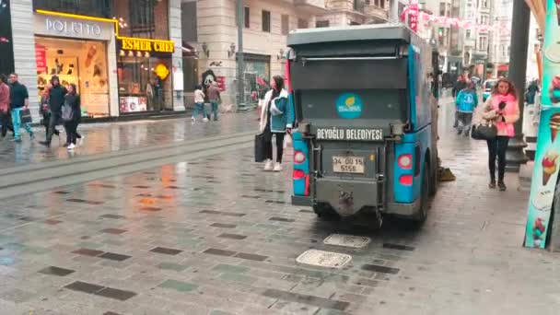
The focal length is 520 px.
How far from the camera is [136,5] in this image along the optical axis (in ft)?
76.9

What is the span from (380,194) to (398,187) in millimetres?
196

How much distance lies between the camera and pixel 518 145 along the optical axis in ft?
32.3

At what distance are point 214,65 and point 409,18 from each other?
16.3 metres

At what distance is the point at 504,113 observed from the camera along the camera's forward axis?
7.88m

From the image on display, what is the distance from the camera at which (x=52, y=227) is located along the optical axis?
20.3ft

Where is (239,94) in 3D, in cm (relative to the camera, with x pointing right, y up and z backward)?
(-220, 338, -2811)

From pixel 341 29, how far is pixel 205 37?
79.3ft

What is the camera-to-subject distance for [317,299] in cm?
409

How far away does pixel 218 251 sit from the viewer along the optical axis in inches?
207

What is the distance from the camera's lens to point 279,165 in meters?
10.2

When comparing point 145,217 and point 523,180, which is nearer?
point 145,217

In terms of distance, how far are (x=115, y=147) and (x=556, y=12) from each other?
11.2m

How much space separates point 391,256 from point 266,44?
27.2 m

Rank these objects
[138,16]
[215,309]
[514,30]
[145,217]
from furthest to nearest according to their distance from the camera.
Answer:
1. [138,16]
2. [514,30]
3. [145,217]
4. [215,309]

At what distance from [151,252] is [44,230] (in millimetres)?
1658

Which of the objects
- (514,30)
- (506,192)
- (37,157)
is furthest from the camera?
(37,157)

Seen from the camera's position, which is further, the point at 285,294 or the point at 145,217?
the point at 145,217

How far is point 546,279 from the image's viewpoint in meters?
4.47

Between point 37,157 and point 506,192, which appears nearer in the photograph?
point 506,192

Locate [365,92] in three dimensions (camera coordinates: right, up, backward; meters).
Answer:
(0.88, 0.67, -5.40)

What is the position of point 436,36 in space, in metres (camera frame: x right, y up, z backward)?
(18.66, 14.48, -62.72)

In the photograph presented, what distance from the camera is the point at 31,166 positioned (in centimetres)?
1066
